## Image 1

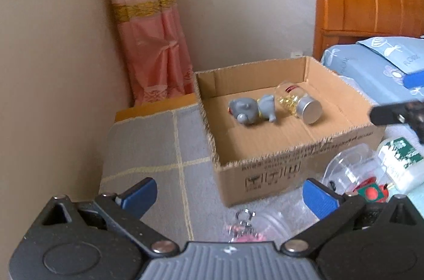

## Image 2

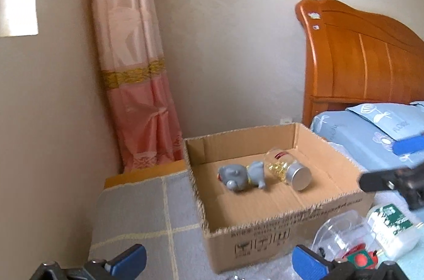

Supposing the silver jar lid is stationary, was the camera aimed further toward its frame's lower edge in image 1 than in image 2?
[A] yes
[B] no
A
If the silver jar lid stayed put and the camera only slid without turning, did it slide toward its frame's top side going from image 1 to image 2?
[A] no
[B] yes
B
